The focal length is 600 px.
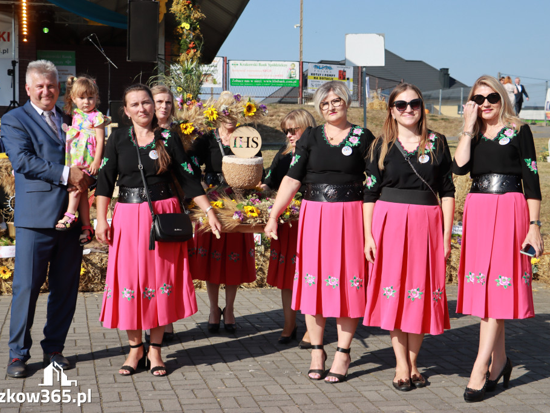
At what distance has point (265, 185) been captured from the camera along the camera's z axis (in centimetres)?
507

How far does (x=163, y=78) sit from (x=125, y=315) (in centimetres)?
882

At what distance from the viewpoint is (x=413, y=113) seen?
3.94 meters

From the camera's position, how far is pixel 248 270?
5.40 m

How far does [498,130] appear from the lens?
3.88 metres

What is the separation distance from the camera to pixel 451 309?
6467 millimetres

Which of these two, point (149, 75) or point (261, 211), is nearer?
point (261, 211)

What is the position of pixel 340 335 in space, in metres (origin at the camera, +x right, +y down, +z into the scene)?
(0.46, 0.90, 4.23)

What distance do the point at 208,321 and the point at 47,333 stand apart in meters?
1.69

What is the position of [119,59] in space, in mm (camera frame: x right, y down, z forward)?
(-4688, -4442, 18181)

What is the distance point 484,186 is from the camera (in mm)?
3883

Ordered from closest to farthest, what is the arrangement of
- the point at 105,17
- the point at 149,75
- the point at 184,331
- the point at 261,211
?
the point at 261,211 → the point at 184,331 → the point at 105,17 → the point at 149,75

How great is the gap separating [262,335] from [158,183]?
1.89 meters

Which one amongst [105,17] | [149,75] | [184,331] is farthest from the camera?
[149,75]

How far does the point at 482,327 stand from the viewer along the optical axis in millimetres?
3924

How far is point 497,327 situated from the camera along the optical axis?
3866 mm

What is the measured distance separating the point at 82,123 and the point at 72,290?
1288 millimetres

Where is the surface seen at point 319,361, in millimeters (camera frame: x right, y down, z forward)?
(311, 1092, 4258)

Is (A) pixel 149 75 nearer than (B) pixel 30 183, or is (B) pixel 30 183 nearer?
(B) pixel 30 183

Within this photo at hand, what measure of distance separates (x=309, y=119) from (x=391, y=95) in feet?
3.82

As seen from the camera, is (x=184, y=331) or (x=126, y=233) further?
(x=184, y=331)

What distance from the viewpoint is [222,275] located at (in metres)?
5.35

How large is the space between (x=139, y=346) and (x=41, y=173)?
1.38m
